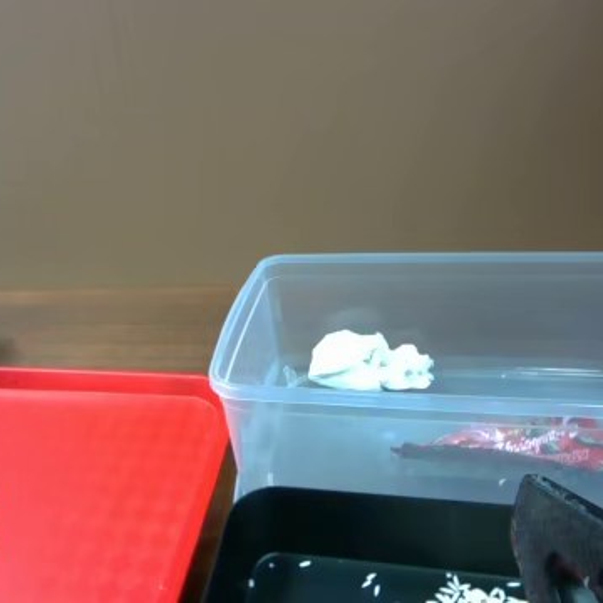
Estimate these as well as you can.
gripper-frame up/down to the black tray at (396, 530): down: 15 centimeters
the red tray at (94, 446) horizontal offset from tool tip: left: 11 centimeters
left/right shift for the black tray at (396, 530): right: 7 centimeters
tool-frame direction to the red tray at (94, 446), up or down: down
